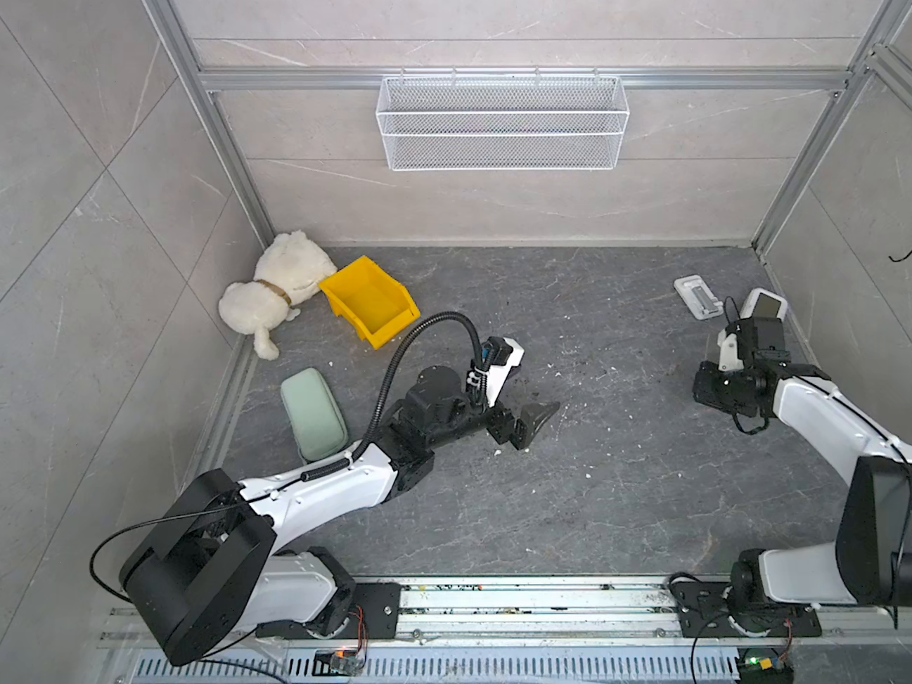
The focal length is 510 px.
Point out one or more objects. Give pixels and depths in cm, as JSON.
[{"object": "white wire mesh basket", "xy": [431, 128], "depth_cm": 90.5}, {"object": "white plush dog toy", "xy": [290, 267], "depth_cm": 107.3}]
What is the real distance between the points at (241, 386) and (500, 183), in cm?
68.3
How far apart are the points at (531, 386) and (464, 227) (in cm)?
43.4
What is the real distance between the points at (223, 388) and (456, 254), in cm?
57.0
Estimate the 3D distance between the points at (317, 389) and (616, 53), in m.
0.817
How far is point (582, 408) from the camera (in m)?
0.964
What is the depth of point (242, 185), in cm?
109.7
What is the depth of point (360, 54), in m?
0.915
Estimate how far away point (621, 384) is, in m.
1.000
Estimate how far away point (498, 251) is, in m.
1.232
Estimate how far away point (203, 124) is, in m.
0.980
